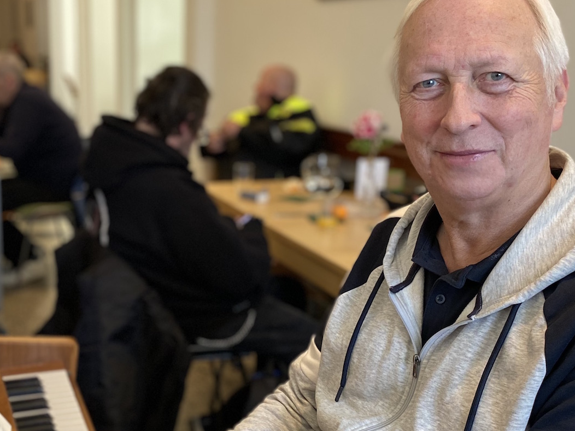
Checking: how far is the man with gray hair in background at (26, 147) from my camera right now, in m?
4.438 metres.
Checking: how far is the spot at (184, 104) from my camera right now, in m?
2.446 metres.
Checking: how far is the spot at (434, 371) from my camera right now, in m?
1.169 metres.
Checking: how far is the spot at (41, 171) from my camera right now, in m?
4.506 metres.
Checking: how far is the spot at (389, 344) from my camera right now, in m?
1.251 metres.
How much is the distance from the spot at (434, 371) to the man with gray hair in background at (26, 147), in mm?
3448 millimetres.
